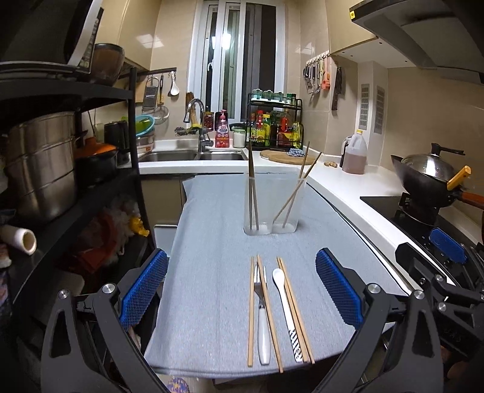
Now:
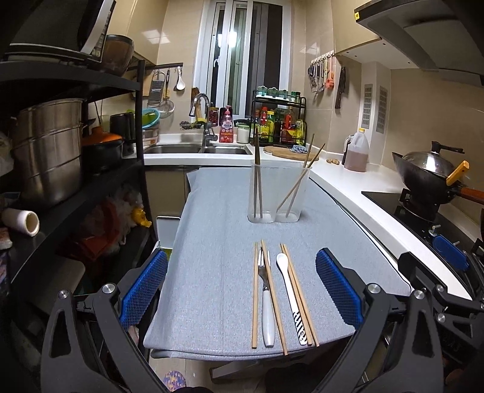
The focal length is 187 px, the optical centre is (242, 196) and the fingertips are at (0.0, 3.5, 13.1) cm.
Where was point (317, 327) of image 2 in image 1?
[313, 344]
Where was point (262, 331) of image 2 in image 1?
[258, 349]
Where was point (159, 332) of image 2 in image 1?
[158, 350]
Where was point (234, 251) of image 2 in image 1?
[230, 267]
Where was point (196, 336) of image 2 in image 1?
[193, 355]
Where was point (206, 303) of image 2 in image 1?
[202, 322]
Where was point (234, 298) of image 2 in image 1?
[230, 317]
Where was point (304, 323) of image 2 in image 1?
[300, 341]
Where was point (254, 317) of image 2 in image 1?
[250, 335]
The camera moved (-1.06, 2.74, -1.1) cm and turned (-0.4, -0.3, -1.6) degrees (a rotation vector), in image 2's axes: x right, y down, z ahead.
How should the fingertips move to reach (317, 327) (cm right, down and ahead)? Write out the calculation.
Match in image 1: (313, 344)
Lens distortion: too large to triangulate
Depth: about 21.0 cm
Right of the camera: about 11.2 cm
Down from the camera: about 19.5 cm
From the fingertips = (right, down, depth) - fingertips = (11.2, 19.5, 21.0) - (0.0, 3.5, 13.1) = (11.2, 16.0, 7.9) cm
Between the fingers? no
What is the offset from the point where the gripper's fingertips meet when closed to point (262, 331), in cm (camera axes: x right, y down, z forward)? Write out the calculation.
Match in image 1: (258, 349)
Lens distortion: too large to triangulate
Depth: about 20.6 cm
Right of the camera: about 2.8 cm
Down from the camera: about 18.4 cm
From the fingertips = (right, down, depth) - fingertips = (2.8, 18.4, 20.6) - (0.0, 3.5, 13.1) = (2.8, 14.9, 7.5) cm
Between the fingers? no
